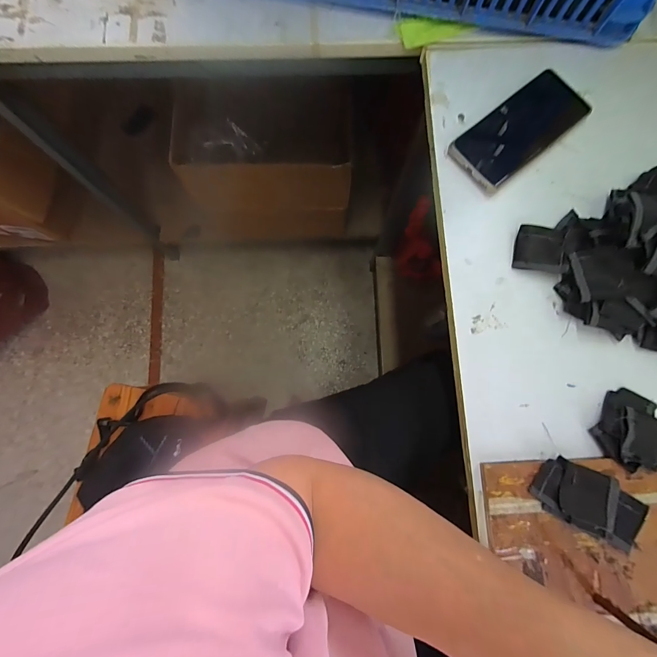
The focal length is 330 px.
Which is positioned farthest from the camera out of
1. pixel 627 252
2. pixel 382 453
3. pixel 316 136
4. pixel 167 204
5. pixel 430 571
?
pixel 167 204

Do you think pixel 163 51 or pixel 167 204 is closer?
pixel 163 51

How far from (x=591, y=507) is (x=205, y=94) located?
1.024 m

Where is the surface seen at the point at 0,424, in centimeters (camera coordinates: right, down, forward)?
(-107.9, 31.4, 107.5)

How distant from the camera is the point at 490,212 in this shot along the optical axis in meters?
0.370

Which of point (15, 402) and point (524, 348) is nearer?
point (524, 348)

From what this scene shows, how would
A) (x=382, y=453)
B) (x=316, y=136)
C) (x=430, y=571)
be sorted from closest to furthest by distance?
(x=430, y=571), (x=382, y=453), (x=316, y=136)

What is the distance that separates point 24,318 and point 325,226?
1043 millimetres

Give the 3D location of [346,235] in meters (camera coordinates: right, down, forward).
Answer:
(0.054, -0.282, 0.986)

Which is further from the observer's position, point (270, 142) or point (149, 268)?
point (149, 268)

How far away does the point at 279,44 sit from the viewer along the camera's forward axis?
0.414 metres

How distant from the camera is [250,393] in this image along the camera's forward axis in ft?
3.606

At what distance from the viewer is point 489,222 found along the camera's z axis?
369 millimetres

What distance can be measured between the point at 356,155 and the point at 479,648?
979mm

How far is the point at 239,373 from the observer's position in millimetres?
1110

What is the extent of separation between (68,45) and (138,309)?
2.766ft

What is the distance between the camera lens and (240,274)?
113.9 cm

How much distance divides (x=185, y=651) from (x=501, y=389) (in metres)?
0.331

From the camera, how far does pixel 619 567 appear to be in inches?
11.90

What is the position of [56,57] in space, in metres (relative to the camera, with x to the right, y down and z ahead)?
(-0.339, -0.337, 0.407)

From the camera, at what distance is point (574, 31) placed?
0.396 m

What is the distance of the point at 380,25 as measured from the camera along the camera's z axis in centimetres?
40.6

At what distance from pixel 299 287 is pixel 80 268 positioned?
766 mm
